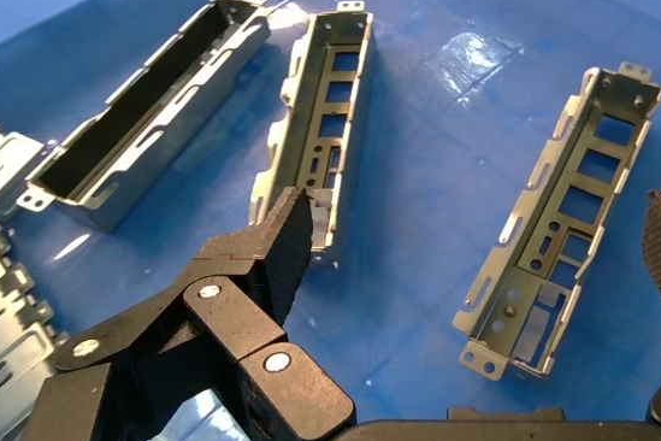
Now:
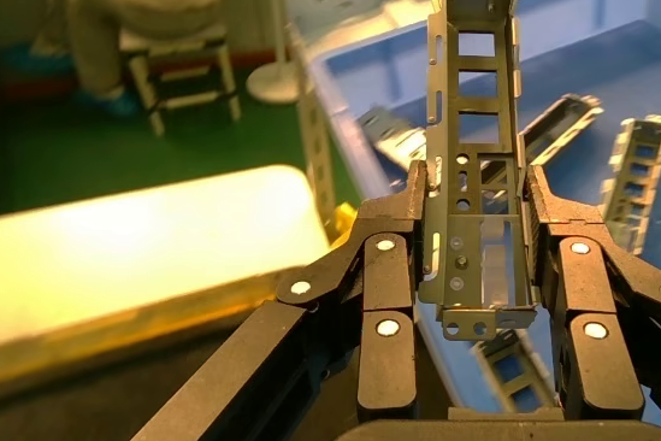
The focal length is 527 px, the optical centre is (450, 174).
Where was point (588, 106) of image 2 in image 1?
[250, 8]
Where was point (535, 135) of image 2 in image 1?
[172, 74]
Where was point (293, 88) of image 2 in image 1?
hidden
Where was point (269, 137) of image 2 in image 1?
out of view
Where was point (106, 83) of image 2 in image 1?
out of view
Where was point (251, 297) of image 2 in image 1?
out of view
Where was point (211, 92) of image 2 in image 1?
out of view
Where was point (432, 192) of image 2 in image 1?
moved
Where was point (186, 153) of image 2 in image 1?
out of view
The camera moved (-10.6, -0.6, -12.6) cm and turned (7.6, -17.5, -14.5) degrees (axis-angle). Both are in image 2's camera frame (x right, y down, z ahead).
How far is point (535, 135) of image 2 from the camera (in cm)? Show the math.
In image 1: (172, 74)
Lens distortion: small
With the camera's turn undone = (172, 74) rotated by (-7.6, 17.5, 14.5) degrees = (377, 111)
Disparity in x = 377 - 535 = -158 px
Pixels from centre = 377 - 450 = -73 px
Depth = (focal length × move right - pixels from centre × move ahead) / disparity = (527 × (-10.6) - (-73) × (-12.6)) / (-158) = (-5586.2 - 919.8) / (-158) = -6506 / (-158) = 41.2 cm
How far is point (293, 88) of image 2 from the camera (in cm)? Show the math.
In image 1: hidden, so can't triangulate
Depth ≈ 241.0 cm
